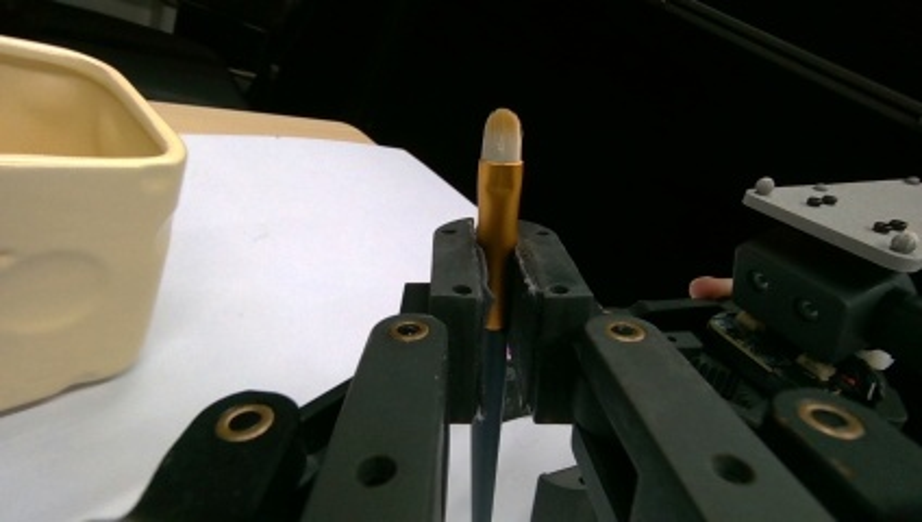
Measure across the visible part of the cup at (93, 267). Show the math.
Physical size ≈ 12.6 cm
Edges: (93, 59), (93, 381)
Size in the image = 381 − 59 = 322 px
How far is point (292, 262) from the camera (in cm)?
32.2
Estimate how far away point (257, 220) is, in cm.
34.0
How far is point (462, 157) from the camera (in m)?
1.264
